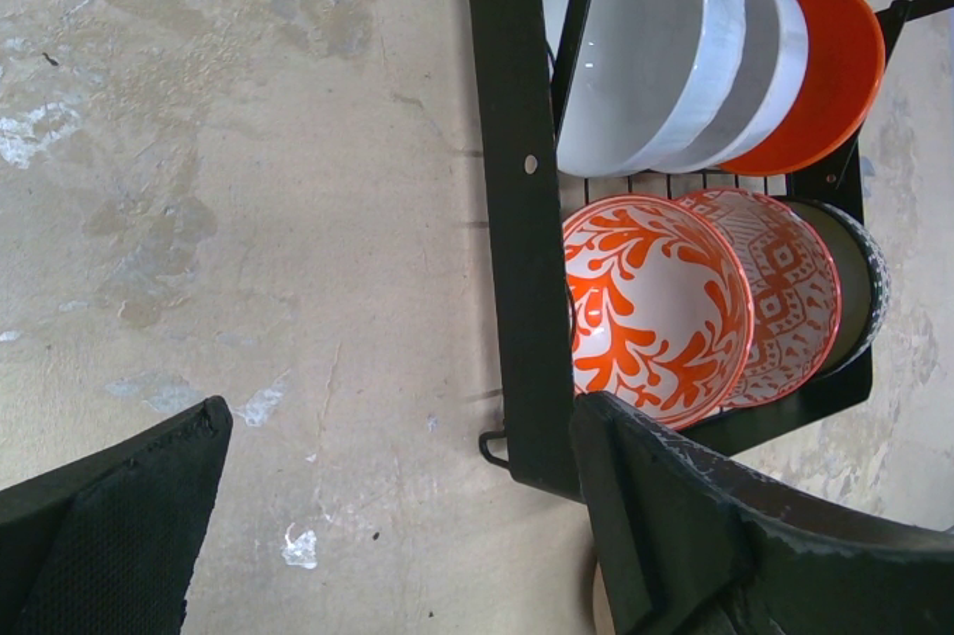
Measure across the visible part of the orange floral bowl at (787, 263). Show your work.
Actual size ≈ 10.2 cm
Opposite edges: (748, 191), (792, 390)
Size in the image = sqrt((792 - 748)^2 + (390 - 191)^2) = 204 px
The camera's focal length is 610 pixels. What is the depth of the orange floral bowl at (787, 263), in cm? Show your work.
Distance from the camera = focal length * actual size / size in the image = 610 * 10.2 / 204 = 30.5 cm
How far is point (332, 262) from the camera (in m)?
0.281
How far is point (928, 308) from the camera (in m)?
0.626
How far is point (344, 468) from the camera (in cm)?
28.2
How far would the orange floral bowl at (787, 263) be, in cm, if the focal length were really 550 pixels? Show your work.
Distance from the camera = focal length * actual size / size in the image = 550 * 10.2 / 204 = 27.5 cm
